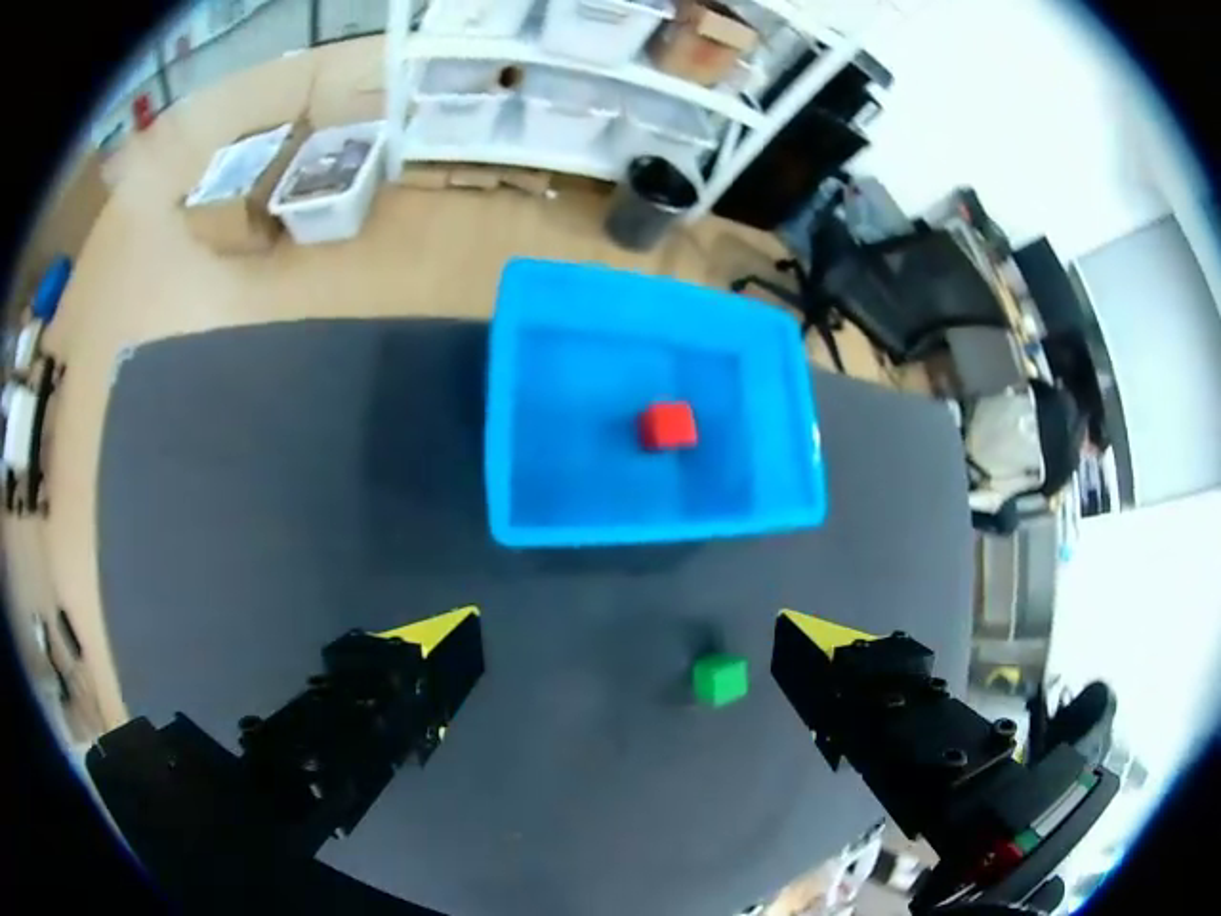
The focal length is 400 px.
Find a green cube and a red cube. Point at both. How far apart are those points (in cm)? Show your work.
Green cube: at (720, 676), depth ≈ 26.4 cm
Red cube: at (666, 426), depth ≈ 27.7 cm
Difference across the image ≈ 18.7 cm
Depth difference = 27.7 - 26.4 = 1.3 cm
Straight-line distance = √(difference across the image² + depth difference²) = √(18.7² + 1.3²) = 18.7 cm
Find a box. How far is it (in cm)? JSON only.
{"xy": [525, 460], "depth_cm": 26.7}
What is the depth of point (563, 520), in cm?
27.1
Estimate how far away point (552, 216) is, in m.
1.150
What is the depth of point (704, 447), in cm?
32.1
